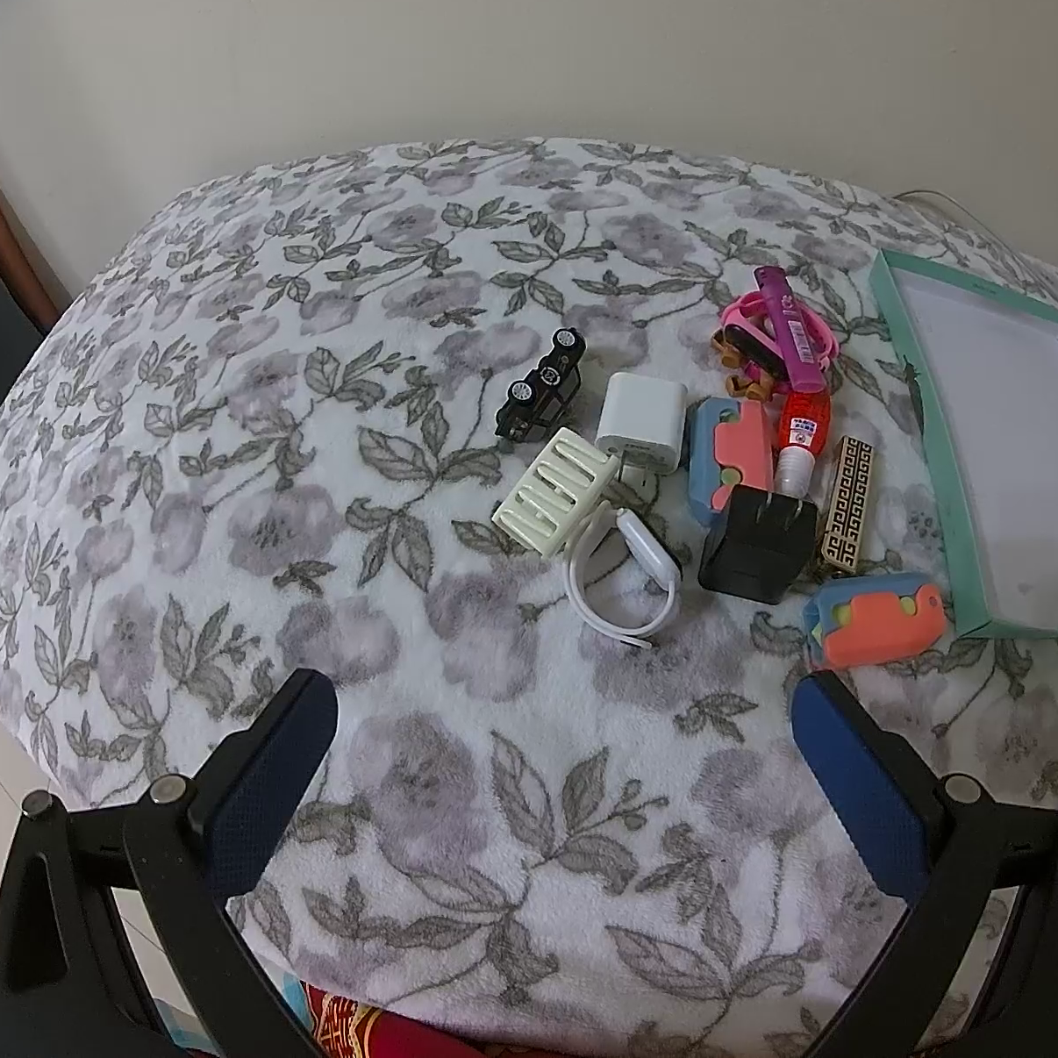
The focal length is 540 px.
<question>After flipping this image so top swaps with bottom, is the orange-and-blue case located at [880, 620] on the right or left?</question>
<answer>Right.</answer>
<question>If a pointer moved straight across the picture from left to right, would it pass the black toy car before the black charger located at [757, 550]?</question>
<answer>Yes.</answer>
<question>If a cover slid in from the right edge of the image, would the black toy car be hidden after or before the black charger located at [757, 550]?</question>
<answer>After.</answer>
